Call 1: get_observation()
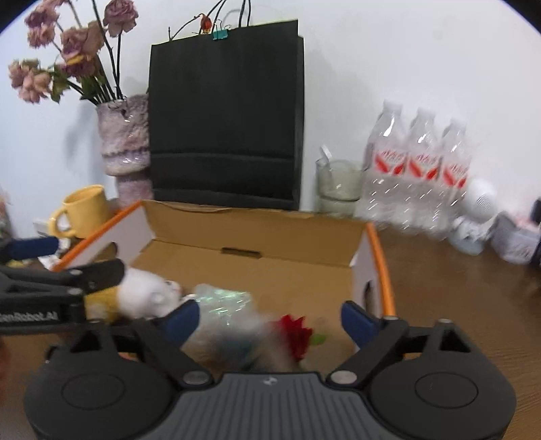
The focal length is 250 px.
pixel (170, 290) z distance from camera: 23.5 cm
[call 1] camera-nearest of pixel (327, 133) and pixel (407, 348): Pixel (407, 348)
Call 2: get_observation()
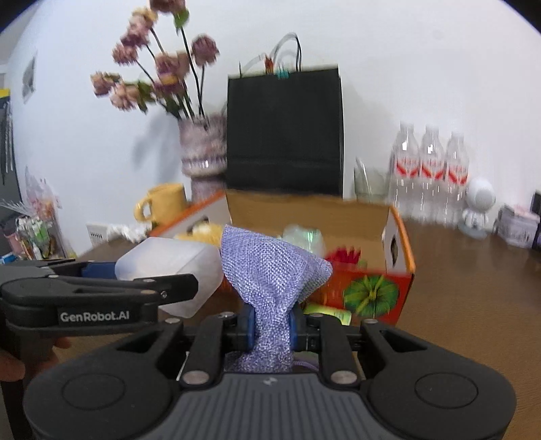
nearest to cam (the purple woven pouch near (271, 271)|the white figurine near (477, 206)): The purple woven pouch
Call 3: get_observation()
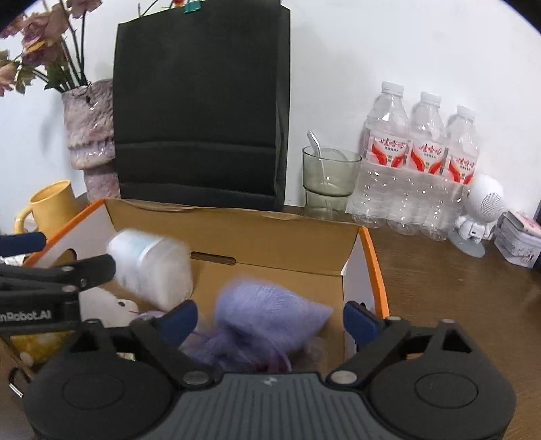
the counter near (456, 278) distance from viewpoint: 28.6 cm
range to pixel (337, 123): 34.8 cm
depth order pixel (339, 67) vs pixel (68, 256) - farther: Pixel (339, 67)
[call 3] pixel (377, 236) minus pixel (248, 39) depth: 15.7 cm
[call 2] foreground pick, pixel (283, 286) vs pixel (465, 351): Pixel (283, 286)
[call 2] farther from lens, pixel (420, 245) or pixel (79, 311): Pixel (420, 245)
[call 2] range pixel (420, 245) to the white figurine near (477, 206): 20.4 cm
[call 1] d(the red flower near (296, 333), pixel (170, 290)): 13.4 cm
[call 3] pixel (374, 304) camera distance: 16.8 cm
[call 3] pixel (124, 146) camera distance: 30.7 cm
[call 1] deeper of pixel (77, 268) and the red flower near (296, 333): The red flower near (296, 333)
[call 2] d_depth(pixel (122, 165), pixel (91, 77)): 39.8 cm
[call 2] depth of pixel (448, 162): 43.0 cm
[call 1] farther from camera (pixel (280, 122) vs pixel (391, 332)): Pixel (280, 122)
